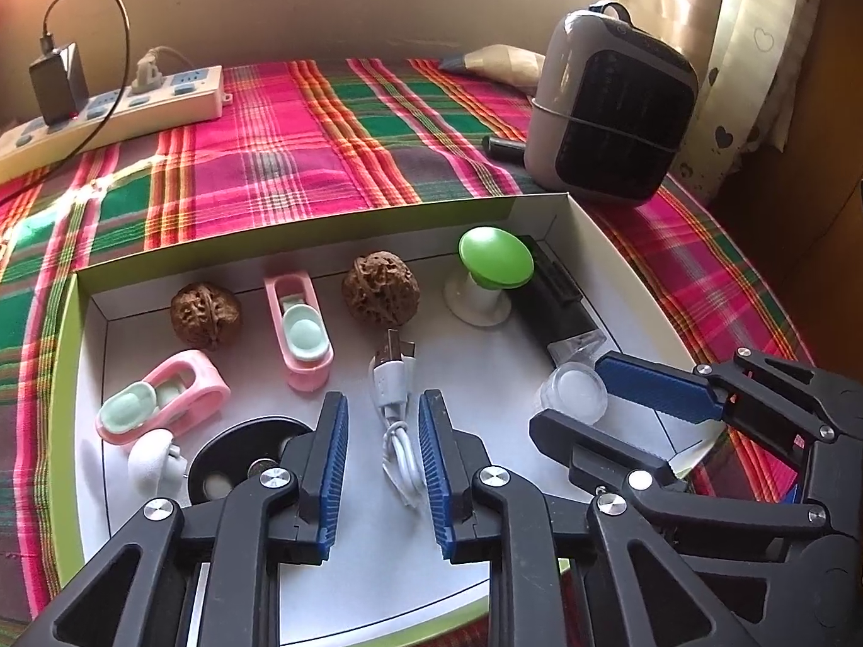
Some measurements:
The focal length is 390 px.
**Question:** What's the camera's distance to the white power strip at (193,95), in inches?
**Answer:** 9.8 in

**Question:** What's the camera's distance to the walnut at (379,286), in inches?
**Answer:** 5.7 in

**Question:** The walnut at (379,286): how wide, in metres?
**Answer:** 0.028 m

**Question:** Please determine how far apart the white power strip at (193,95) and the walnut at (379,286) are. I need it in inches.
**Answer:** 9.4 in

